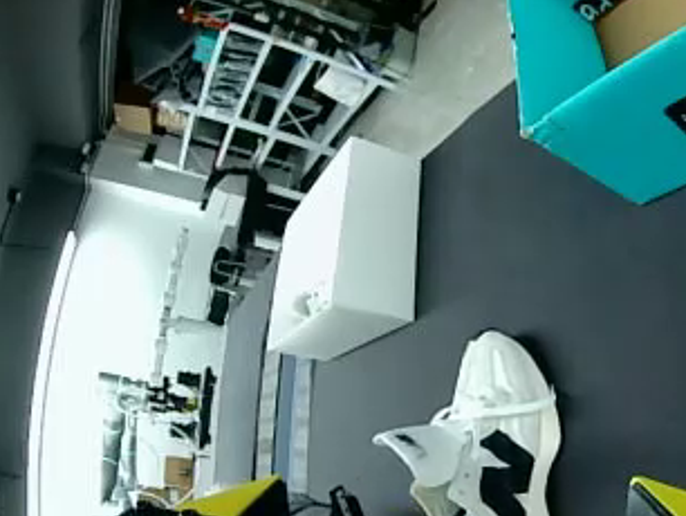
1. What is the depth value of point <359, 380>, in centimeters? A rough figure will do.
86 cm
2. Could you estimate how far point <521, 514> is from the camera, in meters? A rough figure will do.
0.37 m
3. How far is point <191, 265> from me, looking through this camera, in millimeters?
4327 mm
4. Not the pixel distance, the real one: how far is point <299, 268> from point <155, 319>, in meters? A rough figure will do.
3.68 m
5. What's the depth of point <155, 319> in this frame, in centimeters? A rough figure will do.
423 cm
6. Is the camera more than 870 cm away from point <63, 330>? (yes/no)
No
